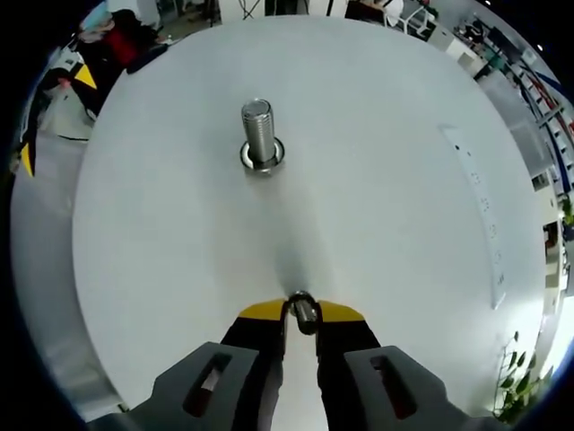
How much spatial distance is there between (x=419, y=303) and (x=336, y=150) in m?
0.165

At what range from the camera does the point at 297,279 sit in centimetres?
13.9

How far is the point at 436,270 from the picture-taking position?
0.478ft

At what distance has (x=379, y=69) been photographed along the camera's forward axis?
214 millimetres

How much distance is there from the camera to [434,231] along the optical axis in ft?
0.508

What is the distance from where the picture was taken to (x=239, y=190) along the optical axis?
0.152 metres

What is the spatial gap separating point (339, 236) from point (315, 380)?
0.419 feet

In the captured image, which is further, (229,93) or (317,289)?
(229,93)

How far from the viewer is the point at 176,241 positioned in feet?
0.458

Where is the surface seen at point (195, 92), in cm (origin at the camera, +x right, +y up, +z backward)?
(-12.6, 16.3, -18.0)

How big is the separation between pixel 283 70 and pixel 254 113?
167 mm

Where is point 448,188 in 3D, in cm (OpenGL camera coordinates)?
(18.4, 3.7, -16.8)

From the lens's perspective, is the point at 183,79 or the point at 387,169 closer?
the point at 387,169

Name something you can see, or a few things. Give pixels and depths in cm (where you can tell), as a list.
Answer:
- small upright bolt (304,310)
- bench (160,269): 13.3 cm
- large upright bolt (258,126): 10.2 cm

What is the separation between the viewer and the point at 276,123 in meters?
0.170

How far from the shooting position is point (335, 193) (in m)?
0.156

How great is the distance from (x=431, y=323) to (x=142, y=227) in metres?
0.300

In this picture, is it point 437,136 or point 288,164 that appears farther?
point 437,136
